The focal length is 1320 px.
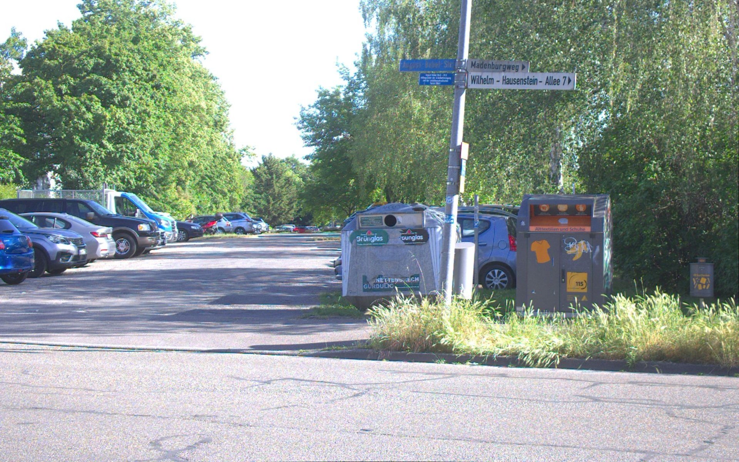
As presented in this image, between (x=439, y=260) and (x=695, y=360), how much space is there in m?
5.48

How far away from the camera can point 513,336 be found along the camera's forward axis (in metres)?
15.7

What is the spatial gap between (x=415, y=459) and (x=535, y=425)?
1769 millimetres

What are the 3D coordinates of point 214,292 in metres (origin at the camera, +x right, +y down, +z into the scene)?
(-2.78, 1.19, 23.96)

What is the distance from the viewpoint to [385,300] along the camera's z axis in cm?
1924

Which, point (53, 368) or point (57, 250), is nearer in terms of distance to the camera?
point (53, 368)

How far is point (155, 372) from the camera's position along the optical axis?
13724 mm

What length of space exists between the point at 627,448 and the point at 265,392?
4.05 metres

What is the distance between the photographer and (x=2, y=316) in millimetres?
20204

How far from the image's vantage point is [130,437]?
9317mm

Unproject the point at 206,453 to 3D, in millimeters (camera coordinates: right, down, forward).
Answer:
(-1051, 1481, 8644)

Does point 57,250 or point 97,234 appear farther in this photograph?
point 97,234

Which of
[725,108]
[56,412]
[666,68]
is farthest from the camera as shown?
[725,108]

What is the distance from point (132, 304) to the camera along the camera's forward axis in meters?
21.8

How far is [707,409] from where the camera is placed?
1123 centimetres

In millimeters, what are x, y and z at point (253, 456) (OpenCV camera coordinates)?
(-734, 1480, 8535)

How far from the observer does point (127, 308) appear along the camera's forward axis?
68.9ft

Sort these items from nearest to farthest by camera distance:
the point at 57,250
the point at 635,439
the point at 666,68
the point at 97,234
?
the point at 635,439
the point at 666,68
the point at 57,250
the point at 97,234

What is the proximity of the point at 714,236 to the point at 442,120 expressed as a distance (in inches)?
1305

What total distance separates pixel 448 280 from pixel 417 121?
41.9 metres

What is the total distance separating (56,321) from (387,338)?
601 centimetres

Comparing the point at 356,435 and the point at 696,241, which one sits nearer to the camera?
the point at 356,435

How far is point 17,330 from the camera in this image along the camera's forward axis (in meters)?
18.6
